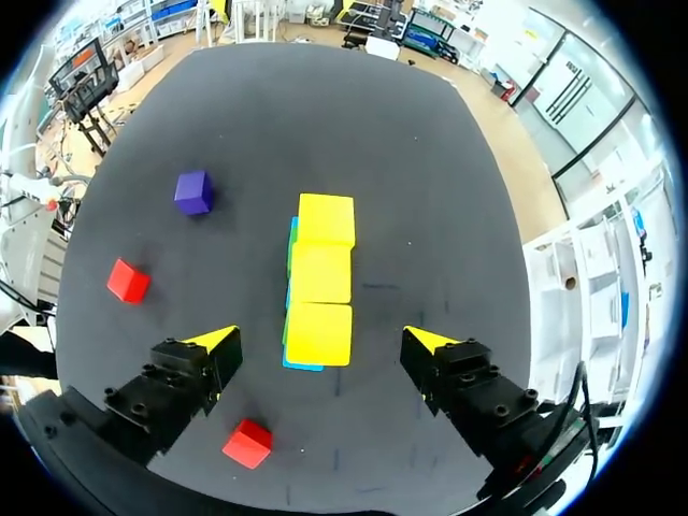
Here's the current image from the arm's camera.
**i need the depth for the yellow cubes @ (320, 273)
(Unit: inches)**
Around 4.4in.

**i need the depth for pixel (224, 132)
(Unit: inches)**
Around 9.5in.

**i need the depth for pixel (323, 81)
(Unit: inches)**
Around 12.1in.

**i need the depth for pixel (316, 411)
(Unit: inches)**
Around 6.4in.

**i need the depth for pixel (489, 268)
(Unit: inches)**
Around 9.4in.

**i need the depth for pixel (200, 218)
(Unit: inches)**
Around 7.9in.

